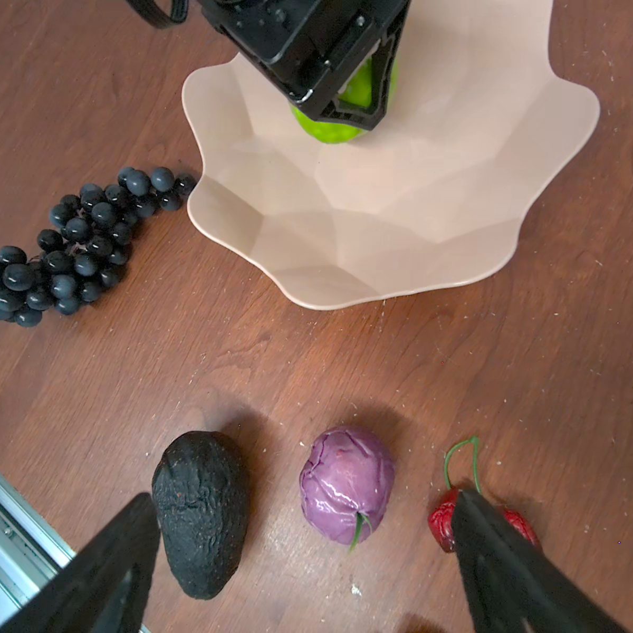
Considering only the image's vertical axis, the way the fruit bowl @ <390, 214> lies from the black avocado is up.
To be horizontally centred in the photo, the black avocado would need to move right.
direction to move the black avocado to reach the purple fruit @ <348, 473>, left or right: right
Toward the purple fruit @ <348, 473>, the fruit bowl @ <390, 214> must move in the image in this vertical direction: down.
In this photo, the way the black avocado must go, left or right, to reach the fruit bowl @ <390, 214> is right.
